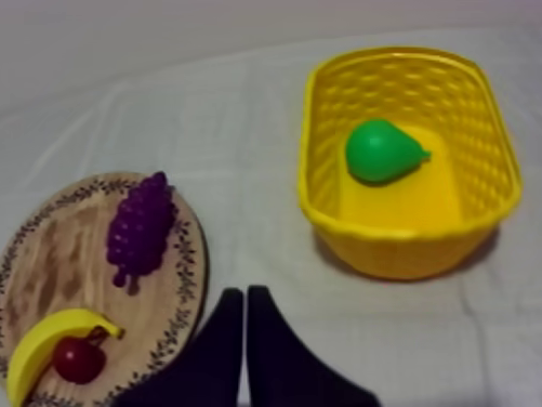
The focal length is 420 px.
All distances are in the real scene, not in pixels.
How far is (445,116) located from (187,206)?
0.988 ft

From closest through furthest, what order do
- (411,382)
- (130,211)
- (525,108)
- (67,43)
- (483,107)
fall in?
(411,382) → (483,107) → (130,211) → (525,108) → (67,43)

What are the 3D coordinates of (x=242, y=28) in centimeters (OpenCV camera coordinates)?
(-4.2, -26.8, 60.5)

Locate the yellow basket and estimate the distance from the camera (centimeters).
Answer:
(406, 248), 30.1 centimeters

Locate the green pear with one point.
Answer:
(384, 149)

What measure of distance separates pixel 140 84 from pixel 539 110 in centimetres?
58.7

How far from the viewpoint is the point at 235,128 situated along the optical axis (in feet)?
1.73

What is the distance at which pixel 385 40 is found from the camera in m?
0.59

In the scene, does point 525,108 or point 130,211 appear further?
point 525,108

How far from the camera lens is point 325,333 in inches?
14.22

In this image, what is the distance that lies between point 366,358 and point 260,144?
0.28 meters

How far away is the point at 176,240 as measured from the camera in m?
0.43

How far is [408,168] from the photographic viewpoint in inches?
16.98

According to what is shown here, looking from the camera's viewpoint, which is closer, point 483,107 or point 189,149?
point 483,107

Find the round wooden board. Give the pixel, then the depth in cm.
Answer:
(48, 260), 46.3 cm

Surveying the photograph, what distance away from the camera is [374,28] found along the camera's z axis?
0.60 m

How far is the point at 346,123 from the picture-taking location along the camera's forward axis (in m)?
0.46

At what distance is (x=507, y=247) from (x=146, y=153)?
0.45m

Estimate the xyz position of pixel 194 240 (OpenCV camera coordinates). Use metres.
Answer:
(-0.078, 0.038, 0.424)

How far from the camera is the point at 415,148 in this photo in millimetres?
427
